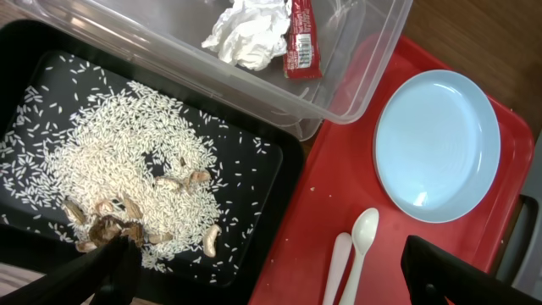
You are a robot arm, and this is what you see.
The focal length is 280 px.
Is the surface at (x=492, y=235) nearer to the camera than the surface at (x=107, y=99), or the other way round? The surface at (x=107, y=99).
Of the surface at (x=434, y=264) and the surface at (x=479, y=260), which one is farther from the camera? The surface at (x=479, y=260).
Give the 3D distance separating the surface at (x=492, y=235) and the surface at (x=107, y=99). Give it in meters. 0.501 meters.
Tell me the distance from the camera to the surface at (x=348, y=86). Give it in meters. 0.250 meters.
